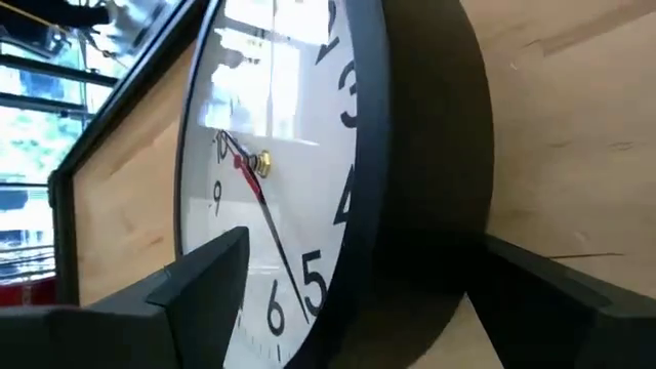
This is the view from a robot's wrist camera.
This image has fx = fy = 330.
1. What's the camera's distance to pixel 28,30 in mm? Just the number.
1754
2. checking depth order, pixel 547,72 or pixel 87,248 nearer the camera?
pixel 547,72
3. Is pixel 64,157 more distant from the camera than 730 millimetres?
no
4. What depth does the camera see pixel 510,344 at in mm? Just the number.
80
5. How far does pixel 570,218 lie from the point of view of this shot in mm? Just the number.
115
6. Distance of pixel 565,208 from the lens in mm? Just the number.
116
